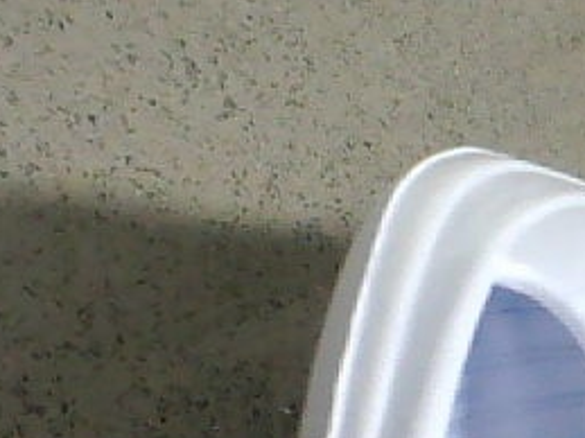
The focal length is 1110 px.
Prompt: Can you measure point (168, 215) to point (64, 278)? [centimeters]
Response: 4.1 cm.

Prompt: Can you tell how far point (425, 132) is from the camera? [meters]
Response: 0.409 m.

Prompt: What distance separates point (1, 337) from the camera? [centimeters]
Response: 25.5 cm.

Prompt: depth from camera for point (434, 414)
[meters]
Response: 0.111 m.

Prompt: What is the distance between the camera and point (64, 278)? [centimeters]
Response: 27.3 cm.

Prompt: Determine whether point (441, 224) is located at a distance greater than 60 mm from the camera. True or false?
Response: True.

